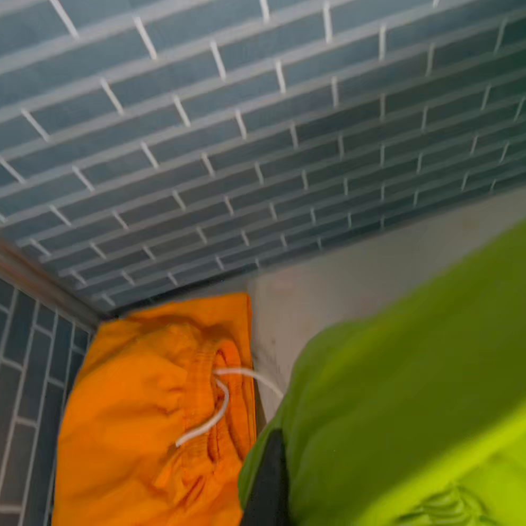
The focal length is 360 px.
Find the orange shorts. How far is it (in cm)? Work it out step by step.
Location: (131, 413)
Edges: (66, 409), (261, 409)
Size in pixels = 261 - 66 = 195 px
Actual size ≈ 28.6 cm
Depth = focal length · actual size / size in pixels = 360 · 28.6 / 195 = 52.8 cm
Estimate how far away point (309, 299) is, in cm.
62.6
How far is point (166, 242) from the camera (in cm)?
53.8
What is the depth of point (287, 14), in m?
0.36
